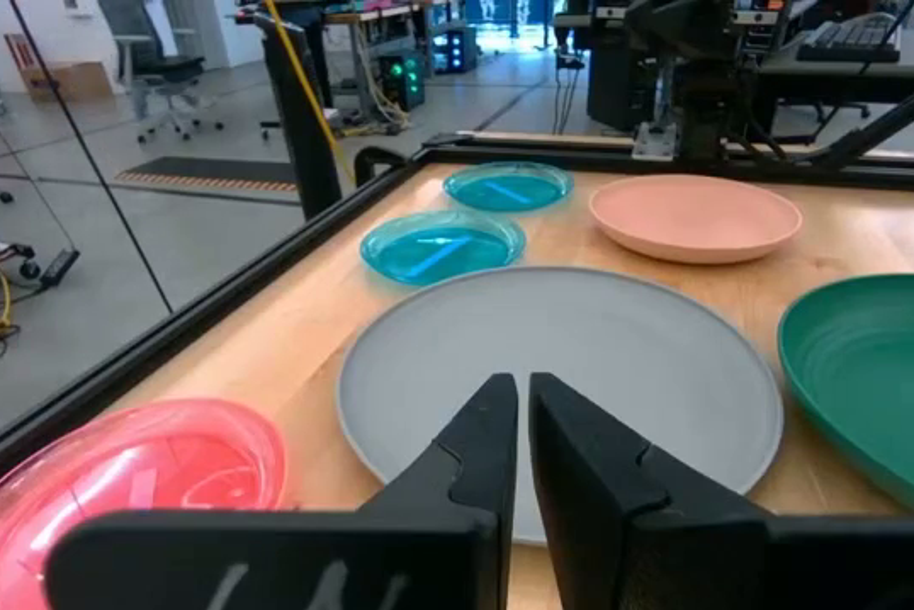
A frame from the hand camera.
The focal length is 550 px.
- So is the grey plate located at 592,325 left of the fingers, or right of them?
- Right
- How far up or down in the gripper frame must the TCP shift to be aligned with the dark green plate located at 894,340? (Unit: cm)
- Down: 9.3 centimeters
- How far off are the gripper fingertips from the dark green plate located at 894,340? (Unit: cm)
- 39.3 centimeters
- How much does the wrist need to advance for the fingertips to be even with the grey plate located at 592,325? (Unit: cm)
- 27.9 centimeters
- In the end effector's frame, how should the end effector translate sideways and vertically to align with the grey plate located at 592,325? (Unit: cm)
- Right: 7.8 centimeters; down: 9.2 centimeters
